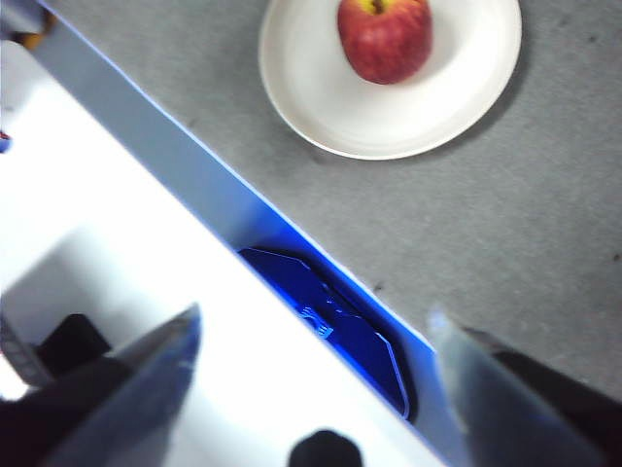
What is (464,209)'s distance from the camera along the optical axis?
0.330 m

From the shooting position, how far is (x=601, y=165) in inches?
12.36

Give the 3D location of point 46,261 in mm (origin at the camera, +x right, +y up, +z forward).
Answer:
(-248, -27, 402)

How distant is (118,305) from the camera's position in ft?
1.240

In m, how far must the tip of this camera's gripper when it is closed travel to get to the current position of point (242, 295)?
0.230

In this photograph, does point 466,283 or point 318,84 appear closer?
point 466,283

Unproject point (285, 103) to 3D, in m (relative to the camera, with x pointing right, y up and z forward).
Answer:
(-0.029, 0.110, 0.376)

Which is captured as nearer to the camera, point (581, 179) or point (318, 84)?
point (581, 179)

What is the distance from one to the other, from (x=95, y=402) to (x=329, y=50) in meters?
0.359

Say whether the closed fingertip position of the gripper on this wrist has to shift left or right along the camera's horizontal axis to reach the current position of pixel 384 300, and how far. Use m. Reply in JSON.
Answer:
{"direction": "right", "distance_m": 0.050}

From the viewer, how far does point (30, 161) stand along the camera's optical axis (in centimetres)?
42.7

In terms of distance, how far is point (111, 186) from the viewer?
40.1 centimetres

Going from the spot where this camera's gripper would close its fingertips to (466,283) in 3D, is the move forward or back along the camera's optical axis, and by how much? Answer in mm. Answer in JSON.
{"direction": "forward", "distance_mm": 186}

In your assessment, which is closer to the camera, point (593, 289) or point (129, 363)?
point (129, 363)

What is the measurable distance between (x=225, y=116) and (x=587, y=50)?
0.964 feet

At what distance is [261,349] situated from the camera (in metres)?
0.341

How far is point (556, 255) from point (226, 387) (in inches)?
10.33

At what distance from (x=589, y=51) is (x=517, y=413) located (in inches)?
13.42

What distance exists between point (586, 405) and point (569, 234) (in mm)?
267

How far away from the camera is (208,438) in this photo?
0.339 m

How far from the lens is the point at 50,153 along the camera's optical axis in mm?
423

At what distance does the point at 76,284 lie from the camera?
1.280 feet

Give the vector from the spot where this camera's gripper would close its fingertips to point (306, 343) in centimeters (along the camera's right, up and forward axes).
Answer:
(-0.9, -6.0, 20.1)

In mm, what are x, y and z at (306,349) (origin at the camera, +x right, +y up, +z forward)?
(-9, -90, 334)

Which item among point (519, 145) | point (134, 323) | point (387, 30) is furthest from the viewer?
point (134, 323)

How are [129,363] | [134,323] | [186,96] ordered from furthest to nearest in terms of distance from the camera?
[186,96]
[134,323]
[129,363]
